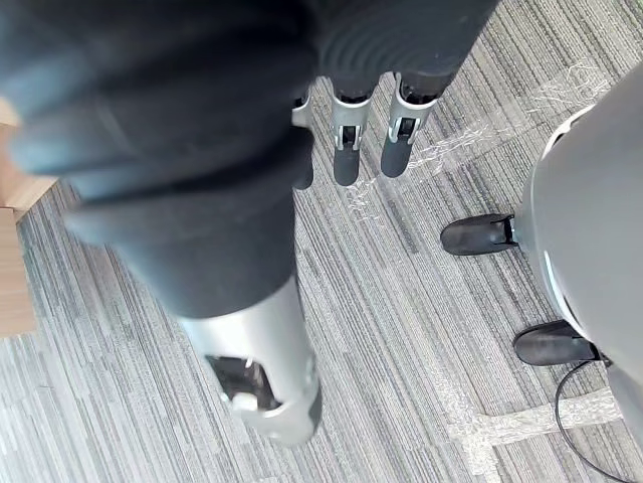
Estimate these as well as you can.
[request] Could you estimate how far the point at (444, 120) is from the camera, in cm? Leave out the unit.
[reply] 54.5
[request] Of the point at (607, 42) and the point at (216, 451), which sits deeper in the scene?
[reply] point at (216, 451)
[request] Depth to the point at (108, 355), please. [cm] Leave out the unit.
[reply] 96.3
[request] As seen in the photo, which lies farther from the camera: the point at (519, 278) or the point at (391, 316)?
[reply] point at (391, 316)
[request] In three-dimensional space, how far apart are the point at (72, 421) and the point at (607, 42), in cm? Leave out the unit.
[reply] 169.3
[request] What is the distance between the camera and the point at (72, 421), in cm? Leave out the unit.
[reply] 106.2
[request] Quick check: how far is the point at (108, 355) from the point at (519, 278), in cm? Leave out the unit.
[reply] 112.7
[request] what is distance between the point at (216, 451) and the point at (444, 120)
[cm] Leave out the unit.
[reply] 93.6
